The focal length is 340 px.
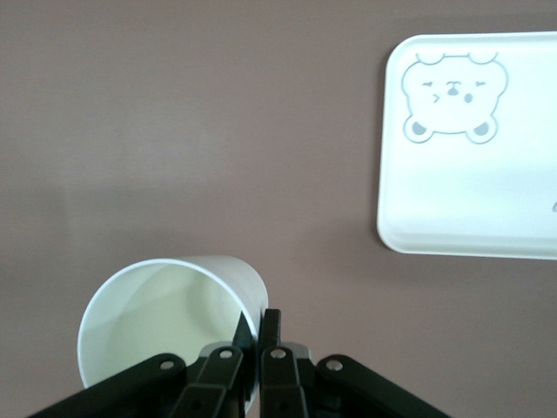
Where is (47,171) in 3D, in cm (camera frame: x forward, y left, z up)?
(41.2, 28.8, 5.0)

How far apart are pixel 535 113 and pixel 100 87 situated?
18.54 inches

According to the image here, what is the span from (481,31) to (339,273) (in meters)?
0.289

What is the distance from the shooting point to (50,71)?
1.288 feet

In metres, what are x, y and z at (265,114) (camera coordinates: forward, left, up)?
(0.371, 0.017, 0.108)

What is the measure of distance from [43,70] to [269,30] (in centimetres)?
27.0

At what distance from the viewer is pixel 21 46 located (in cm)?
39.2

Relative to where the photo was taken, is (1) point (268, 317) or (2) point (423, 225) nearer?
(1) point (268, 317)

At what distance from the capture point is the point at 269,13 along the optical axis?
355 millimetres

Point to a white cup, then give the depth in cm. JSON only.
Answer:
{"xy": [166, 322], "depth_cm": 18.8}

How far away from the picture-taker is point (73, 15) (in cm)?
38.0

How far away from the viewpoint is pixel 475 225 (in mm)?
358

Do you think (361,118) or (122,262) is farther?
(122,262)

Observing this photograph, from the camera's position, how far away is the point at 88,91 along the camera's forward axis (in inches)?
15.37

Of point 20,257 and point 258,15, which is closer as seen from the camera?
point 258,15

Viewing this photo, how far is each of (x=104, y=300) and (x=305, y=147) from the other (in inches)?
10.76

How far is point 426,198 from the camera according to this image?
359mm

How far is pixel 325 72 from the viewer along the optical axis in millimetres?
357
